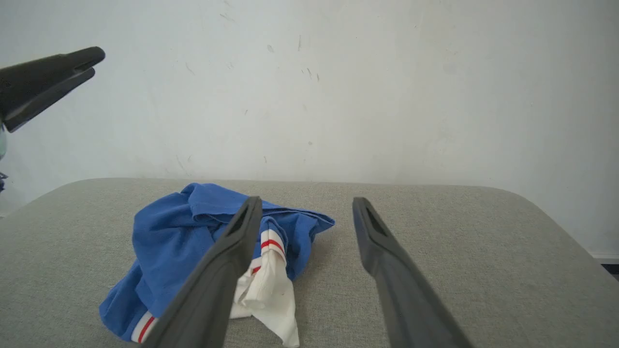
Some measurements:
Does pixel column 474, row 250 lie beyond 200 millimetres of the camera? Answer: Yes
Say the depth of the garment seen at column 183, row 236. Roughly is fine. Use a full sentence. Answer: Relative to the camera, the garment seen at column 183, row 236 sits at a depth of 254 millimetres.
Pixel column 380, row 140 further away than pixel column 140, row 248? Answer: Yes
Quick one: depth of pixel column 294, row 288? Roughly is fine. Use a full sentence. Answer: The camera's distance to pixel column 294, row 288 comes out to 274 millimetres.
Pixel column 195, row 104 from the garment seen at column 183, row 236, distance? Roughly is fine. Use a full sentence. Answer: The actual distance between pixel column 195, row 104 and the garment seen at column 183, row 236 is close to 438 millimetres.
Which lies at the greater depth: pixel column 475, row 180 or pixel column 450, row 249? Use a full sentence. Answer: Out of pixel column 475, row 180 and pixel column 450, row 249, the one further from the camera is pixel column 475, row 180.
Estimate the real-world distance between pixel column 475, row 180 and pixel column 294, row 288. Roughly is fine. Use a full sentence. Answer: The vector from pixel column 475, row 180 to pixel column 294, row 288 has a length of 512 millimetres.
